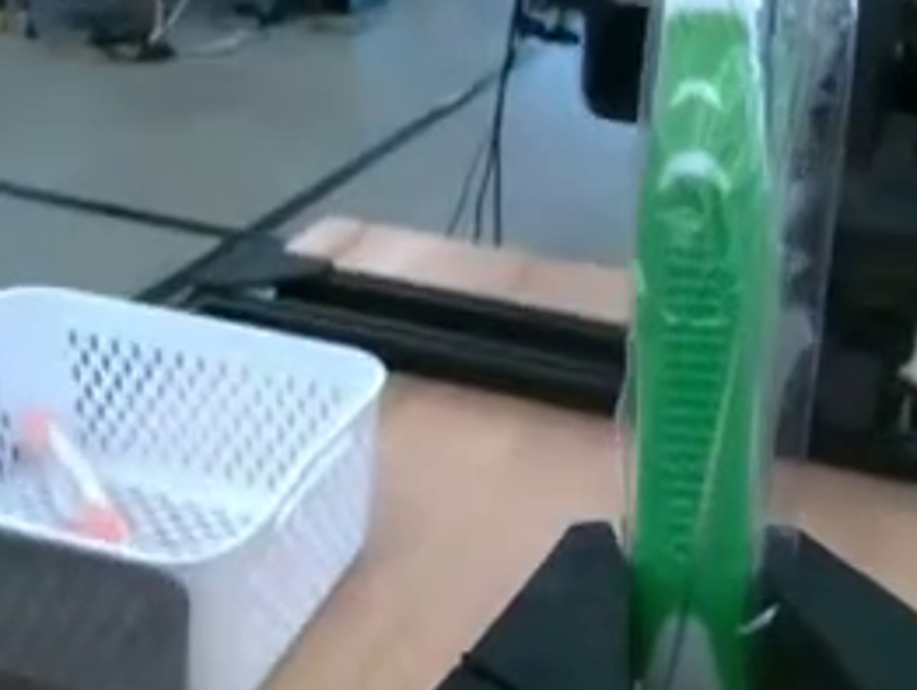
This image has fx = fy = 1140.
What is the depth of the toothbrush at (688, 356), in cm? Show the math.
Physical size ≈ 1.1 cm
Endpoints: (631, 356), (771, 357)
Apparent size = √((771 − 631)² + (357 − 356)²) = 140 px
Depth = focal length × physical size / apparent size = 1140 × 1.1 / 140 = 9.0 cm
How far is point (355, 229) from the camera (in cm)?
79.1
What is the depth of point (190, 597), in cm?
35.6
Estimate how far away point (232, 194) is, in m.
3.037
